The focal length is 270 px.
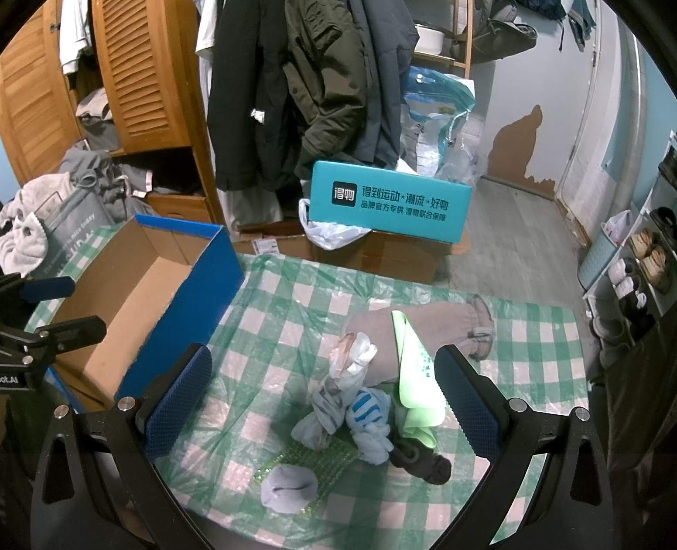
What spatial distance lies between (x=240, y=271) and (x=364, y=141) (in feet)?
1.224

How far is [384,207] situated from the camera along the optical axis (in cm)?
55.2

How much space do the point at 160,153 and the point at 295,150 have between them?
78.3 cm

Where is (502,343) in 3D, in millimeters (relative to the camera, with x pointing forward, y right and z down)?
(352, 255, 105)

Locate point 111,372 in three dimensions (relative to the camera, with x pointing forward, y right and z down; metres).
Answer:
(0.291, -0.356, 0.158)

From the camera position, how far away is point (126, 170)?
0.811 m

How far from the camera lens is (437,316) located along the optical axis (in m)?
0.332

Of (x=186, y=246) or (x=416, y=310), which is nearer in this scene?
(x=416, y=310)

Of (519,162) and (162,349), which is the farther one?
(519,162)

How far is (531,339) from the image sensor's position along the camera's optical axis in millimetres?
347

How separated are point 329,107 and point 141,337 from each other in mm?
553

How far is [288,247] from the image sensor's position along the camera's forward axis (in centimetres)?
80.8

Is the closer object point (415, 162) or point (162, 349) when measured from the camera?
point (162, 349)

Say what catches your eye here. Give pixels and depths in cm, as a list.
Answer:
- grey garment (427,335): 32.9 cm
- blue-striped sock (368,415): 26.0 cm
- balled grey sock (288,486): 19.6 cm
- lime cloth (416,382): 28.7 cm
- bench (274,304): 38.4 cm
- crumpled white cloth (342,382): 27.0 cm

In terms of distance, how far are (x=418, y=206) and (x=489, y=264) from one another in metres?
0.621

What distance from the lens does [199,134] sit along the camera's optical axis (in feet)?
2.260

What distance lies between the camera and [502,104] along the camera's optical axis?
1.070 m

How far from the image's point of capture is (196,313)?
11.89 inches
